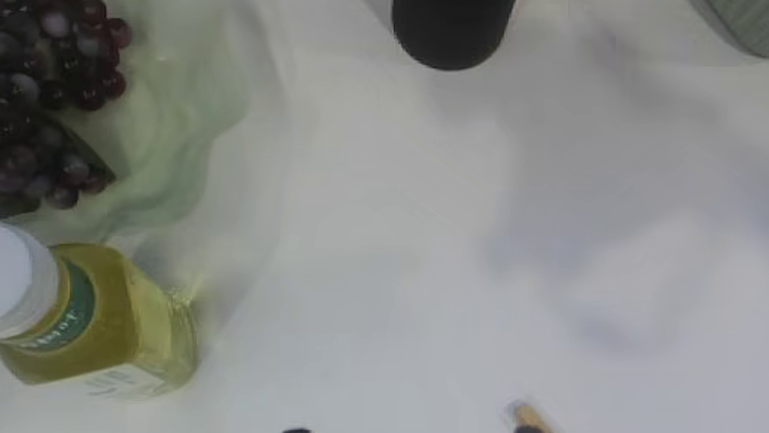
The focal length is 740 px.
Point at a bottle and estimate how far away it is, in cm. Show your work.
Location: (70, 309)
Edges: (45, 381), (75, 244)
Apparent size = sqrt((75 - 45)^2 + (381 - 244)^2) = 140 px
Physical size: about 6.1 cm
Distance from the camera = focal length * physical size / apparent size = 740 * 6.1 / 140 = 32.2 cm
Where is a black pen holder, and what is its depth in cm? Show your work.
Location: (450, 14)
Edges: (392, 7), (512, 7)
Apparent size = 512 - 392 = 120 px
Physical size: about 7.7 cm
Distance from the camera = focal length * physical size / apparent size = 740 * 7.7 / 120 = 47.5 cm
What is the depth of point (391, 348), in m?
0.47
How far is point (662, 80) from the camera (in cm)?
51.4
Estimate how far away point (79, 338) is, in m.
0.31
